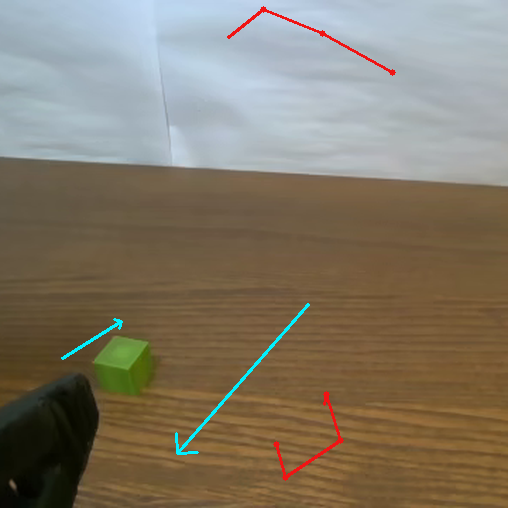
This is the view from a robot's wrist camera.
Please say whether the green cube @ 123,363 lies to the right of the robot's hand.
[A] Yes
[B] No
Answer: B
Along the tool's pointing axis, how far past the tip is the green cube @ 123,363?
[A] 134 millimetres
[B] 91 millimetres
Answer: A
